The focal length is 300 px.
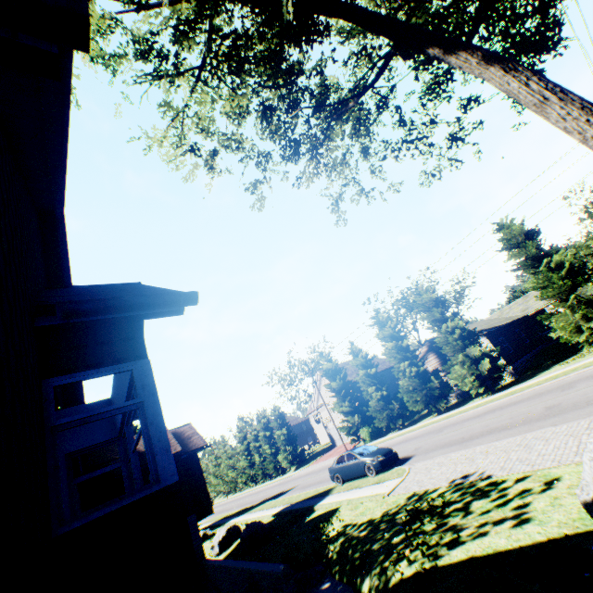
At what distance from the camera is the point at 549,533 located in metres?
5.45

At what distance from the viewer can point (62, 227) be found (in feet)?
23.8

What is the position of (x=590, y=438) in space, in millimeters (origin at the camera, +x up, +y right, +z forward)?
(-2475, 5120, 5160)

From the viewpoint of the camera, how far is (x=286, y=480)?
129 feet

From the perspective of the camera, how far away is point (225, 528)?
20734 mm

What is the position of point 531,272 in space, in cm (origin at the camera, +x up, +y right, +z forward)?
(175, 1744, 2202)

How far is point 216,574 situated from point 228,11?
23.8m

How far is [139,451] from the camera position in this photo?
713 inches

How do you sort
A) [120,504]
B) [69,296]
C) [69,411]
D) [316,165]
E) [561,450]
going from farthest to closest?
[316,165] > [561,450] > [69,411] > [69,296] > [120,504]

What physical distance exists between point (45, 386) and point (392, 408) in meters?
32.9

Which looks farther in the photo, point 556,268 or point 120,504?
point 556,268

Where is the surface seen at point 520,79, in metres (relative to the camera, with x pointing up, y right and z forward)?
(4.50, 4.64, 6.14)

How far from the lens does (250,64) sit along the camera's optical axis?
9.91 metres

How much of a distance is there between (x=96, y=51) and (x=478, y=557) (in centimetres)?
1835

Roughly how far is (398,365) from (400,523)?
889 inches

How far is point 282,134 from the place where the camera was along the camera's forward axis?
1227 centimetres

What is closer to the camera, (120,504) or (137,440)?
(120,504)

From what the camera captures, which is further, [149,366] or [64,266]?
[64,266]

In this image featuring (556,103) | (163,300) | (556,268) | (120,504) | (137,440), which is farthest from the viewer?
(556,268)

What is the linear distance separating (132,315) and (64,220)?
17.3 feet

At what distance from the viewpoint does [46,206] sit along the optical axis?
6.45 metres

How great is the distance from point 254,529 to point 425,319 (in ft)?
67.9

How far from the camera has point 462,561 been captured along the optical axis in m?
5.87
